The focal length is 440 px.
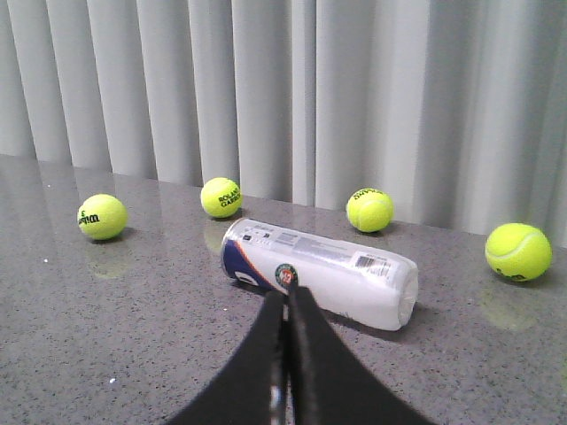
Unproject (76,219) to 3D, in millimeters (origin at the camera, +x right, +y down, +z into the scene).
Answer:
(-347, 29, 746)

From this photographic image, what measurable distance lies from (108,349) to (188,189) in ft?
1.726

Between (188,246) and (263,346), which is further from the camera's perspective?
(188,246)

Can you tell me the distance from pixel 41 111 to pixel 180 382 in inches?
37.74

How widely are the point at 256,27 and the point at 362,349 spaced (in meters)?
0.540

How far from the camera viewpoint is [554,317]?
44.5cm

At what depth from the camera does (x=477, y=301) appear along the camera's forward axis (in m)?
0.475

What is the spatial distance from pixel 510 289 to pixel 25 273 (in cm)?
58.9

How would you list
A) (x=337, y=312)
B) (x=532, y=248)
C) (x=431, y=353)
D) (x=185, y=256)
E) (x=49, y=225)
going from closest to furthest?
(x=431, y=353) < (x=337, y=312) < (x=532, y=248) < (x=185, y=256) < (x=49, y=225)

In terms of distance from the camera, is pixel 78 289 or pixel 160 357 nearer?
pixel 160 357

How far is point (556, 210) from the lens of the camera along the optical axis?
2.015 ft

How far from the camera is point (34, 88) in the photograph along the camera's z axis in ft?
3.496

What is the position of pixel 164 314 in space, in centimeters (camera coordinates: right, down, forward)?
(-12.3, 11.9, 46.4)

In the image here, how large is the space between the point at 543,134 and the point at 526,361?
34.8cm

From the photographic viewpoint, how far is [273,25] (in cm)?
71.6

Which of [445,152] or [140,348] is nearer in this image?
[140,348]

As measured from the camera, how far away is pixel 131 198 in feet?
2.795

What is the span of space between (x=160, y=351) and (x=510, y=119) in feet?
1.728

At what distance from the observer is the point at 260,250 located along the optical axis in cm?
46.6

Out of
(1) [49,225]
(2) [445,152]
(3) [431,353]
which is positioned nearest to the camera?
(3) [431,353]

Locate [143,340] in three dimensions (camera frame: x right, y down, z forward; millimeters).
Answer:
(-133, 133, 423)

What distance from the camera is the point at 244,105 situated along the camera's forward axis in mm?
778

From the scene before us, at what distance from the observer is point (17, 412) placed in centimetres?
34.0
